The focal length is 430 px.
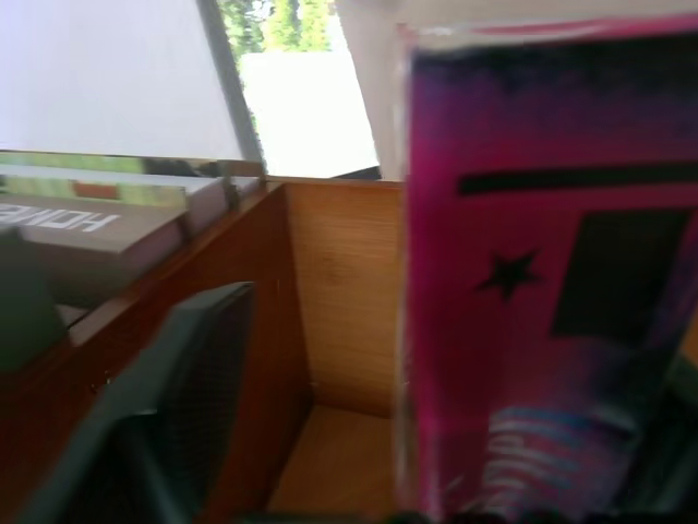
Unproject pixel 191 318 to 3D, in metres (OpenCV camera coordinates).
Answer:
(-0.027, 0.010, 0.076)

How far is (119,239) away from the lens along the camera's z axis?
0.151 m

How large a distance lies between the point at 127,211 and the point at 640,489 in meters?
0.181

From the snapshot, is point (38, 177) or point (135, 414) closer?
point (135, 414)

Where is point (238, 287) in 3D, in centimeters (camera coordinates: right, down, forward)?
(-2.3, 0.5, 9.1)

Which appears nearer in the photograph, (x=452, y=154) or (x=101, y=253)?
(x=452, y=154)

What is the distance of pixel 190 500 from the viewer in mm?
67

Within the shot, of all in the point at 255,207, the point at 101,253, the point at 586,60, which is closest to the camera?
the point at 586,60

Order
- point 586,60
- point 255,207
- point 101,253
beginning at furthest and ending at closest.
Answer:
1. point 255,207
2. point 101,253
3. point 586,60

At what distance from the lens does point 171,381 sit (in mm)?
64

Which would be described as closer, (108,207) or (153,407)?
(153,407)

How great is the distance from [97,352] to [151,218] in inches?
2.22

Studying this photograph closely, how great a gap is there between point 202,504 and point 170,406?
2.1 cm

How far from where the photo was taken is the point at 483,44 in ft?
0.151

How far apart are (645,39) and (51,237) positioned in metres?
0.176

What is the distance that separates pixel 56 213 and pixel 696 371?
0.208 meters

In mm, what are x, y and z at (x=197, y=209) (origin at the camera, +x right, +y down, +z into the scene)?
(-62, -23, 178)

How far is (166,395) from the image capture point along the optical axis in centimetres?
6.2

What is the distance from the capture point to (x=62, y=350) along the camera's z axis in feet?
0.399

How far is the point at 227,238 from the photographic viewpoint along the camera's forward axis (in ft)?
0.626

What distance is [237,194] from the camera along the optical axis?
0.207m

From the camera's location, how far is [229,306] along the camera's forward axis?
0.083 metres

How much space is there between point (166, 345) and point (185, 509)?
0.026m
